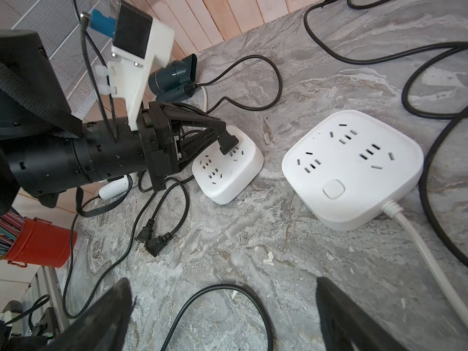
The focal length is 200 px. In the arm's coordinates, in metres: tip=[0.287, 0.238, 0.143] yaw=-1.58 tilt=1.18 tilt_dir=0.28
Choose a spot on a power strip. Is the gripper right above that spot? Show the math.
Power strip: pixel (229, 185)
Going straight down, the gripper lands at: (307, 309)
Error right in the picture ≈ -0.062 m
Error up in the picture ≈ 0.129 m
Picture right, in the arm's axes = (cos(yaw), sin(yaw)) = (cos(-1.58), sin(-1.58)) = (-0.009, -1.000)
Picture up, in the arm's axes = (-sin(yaw), cos(yaw)) = (1.000, -0.009)
Move = error right · picture right + error up · picture up = -0.062 · (-0.009, -1.000) + 0.129 · (1.000, -0.009) = (0.130, 0.061) m
Target = tip + move = (0.287, 0.238) + (0.130, 0.061) = (0.417, 0.299) m
Length of the move = √(0.130² + 0.061²) = 0.144 m
Lined up (within 0.02 m)? 0.144 ≥ 0.02, so no
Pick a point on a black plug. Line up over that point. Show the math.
Black plug: pixel (229, 146)
Going straight down, the gripper lands at: (307, 309)
Error right in the picture ≈ -0.050 m
Error up in the picture ≈ 0.175 m
Picture right, in the arm's axes = (cos(yaw), sin(yaw)) = (cos(-1.58), sin(-1.58)) = (-0.009, -1.000)
Picture up, in the arm's axes = (-sin(yaw), cos(yaw)) = (1.000, -0.009)
Move = error right · picture right + error up · picture up = -0.050 · (-0.009, -1.000) + 0.175 · (1.000, -0.009) = (0.175, 0.048) m
Target = tip + move = (0.287, 0.238) + (0.175, 0.048) = (0.462, 0.286) m
Length of the move = √(0.175² + 0.048²) = 0.181 m
Lined up before moving (within 0.02 m)? 0.181 ≥ 0.02, so no
